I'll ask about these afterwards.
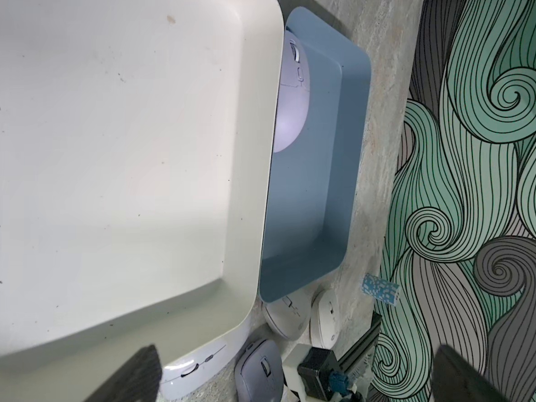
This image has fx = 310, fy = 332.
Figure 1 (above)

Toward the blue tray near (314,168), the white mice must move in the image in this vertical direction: up.
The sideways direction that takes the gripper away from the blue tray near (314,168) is left.
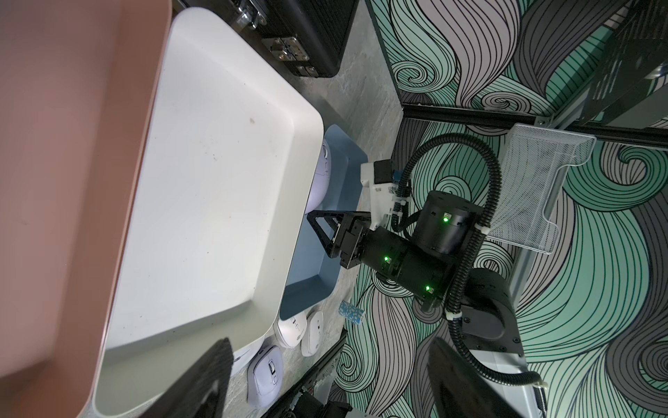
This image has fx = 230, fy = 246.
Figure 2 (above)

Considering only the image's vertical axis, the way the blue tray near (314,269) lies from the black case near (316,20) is down.
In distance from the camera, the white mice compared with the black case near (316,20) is farther.
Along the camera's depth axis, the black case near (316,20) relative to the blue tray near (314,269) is closer.
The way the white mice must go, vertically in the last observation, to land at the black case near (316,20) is up.
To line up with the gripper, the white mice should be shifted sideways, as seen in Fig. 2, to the right.
